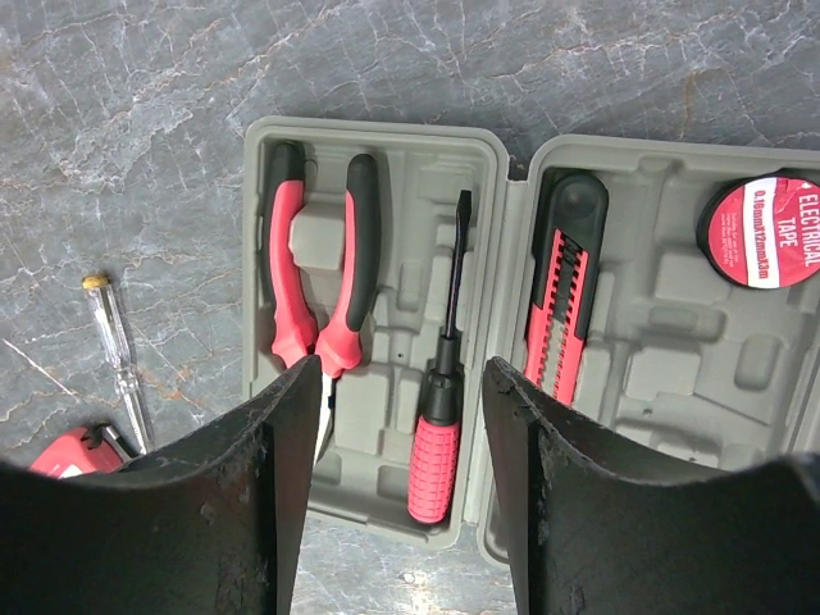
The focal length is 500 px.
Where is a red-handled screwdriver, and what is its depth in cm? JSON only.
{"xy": [433, 460], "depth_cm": 24.0}
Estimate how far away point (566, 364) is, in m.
0.221
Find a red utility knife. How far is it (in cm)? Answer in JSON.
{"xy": [577, 204], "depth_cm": 20.3}
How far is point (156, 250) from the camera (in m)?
0.287
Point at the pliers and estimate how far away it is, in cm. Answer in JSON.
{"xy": [297, 338], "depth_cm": 24.6}
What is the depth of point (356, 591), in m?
0.302
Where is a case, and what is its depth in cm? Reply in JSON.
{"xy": [701, 365], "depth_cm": 21.3}
